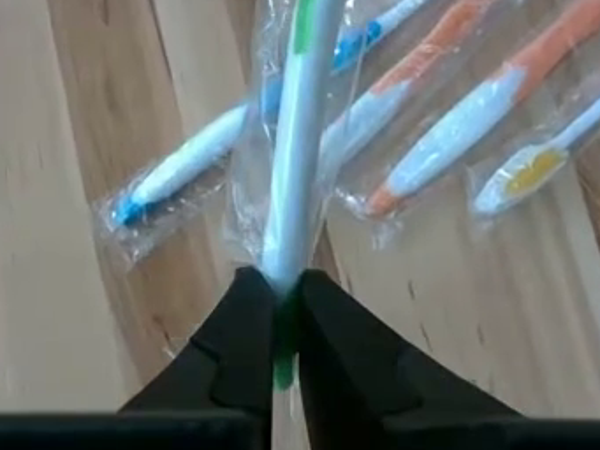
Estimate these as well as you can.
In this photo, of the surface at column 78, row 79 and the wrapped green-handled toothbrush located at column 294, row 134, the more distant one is the surface at column 78, row 79.
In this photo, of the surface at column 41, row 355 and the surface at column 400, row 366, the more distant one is the surface at column 41, row 355.
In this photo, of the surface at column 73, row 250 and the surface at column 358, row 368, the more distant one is the surface at column 73, row 250.
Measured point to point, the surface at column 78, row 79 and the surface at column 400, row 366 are 192 mm apart.
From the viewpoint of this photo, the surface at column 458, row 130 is 207 mm away.
